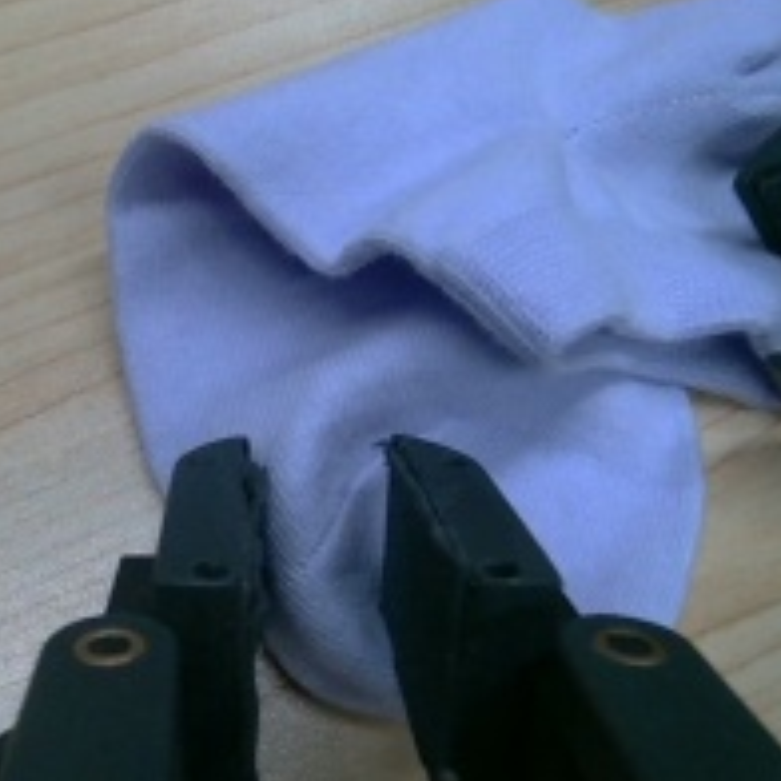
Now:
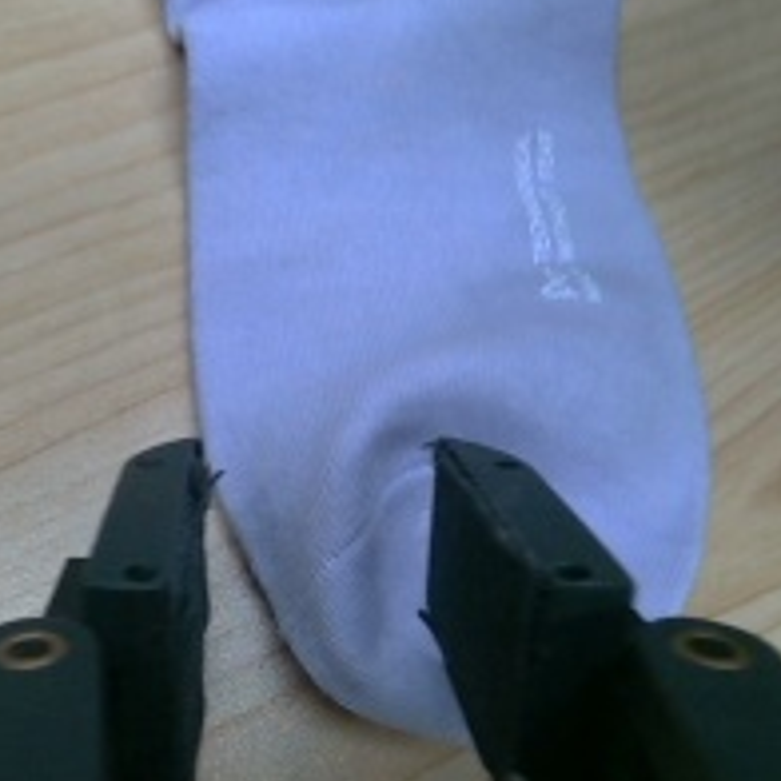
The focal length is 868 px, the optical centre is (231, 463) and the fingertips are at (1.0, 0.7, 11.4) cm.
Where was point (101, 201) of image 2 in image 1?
[104, 146]
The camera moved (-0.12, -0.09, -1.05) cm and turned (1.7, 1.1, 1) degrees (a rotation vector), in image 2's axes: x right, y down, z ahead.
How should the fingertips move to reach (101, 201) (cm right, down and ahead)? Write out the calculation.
Match in image 1: (104, 146)
Lens distortion: small
With the camera's turn undone = (104, 146) rotated by (-1.7, -1.1, -1) degrees = (83, 176)
Parallax in y = 176 - 201 = -25 px
Pixels from centre = 176 - 463 = -287 px
Depth = (focal length * move down - pixels from centre * move ahead) / parallax = (868 * (-0.09) - (-287) * (-1.05)) / (-25) = (-78.12 - 301.35) / (-25) = -379.47 / (-25) = 15.2 cm
Right of the camera = (x - centre x) * depth / focal length = (101 - 231) * 15.2 / 868 = -2.3 cm
Down from the camera = (y - centre y) * depth / focal length = (201 - 463) * 15.2 / 868 = -4.6 cm
From the fingertips = (right, down, depth) - fingertips = (-2.3, -4.6, 15.2) - (1.0, 0.7, 11.4) = (-3.3, -5.3, 3.8) cm
Between the fingers? no
